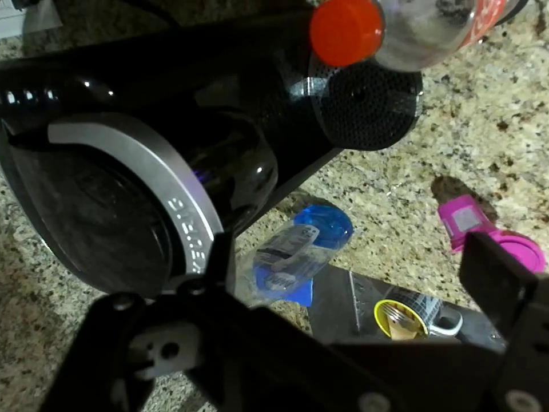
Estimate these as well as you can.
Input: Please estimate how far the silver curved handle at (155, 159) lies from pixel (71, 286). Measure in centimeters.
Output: 46
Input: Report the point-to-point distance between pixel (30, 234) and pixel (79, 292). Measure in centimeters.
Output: 11
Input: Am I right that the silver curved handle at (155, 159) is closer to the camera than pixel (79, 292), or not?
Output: yes
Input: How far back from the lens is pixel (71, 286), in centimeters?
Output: 58
